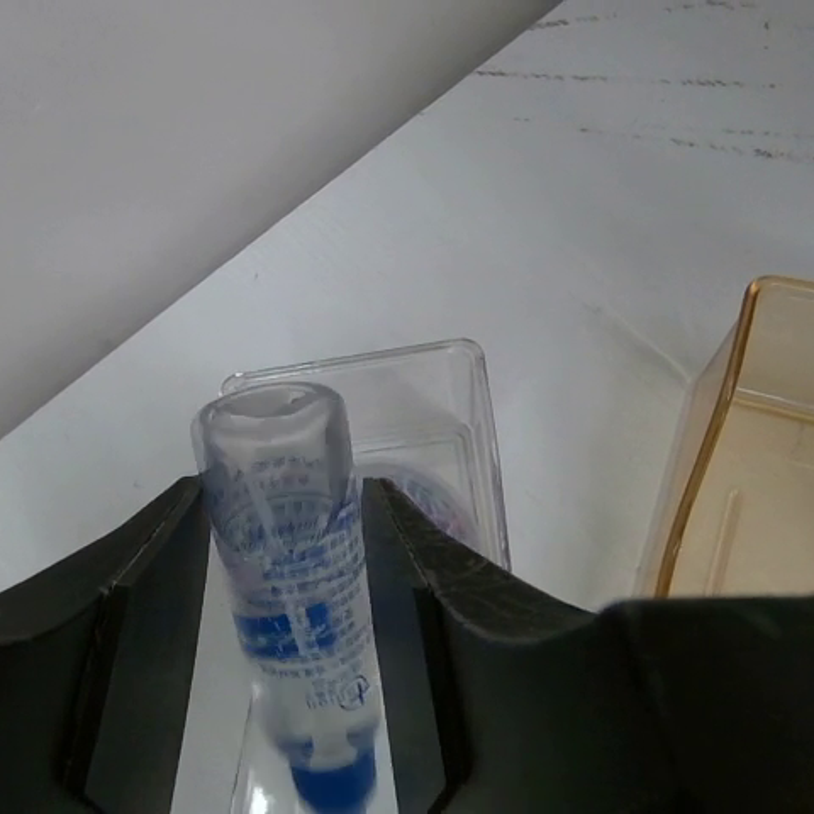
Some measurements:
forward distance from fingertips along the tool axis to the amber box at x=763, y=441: 2.0 in
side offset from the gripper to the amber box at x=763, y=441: 6.2 in right
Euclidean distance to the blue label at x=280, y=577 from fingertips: 0.8 in
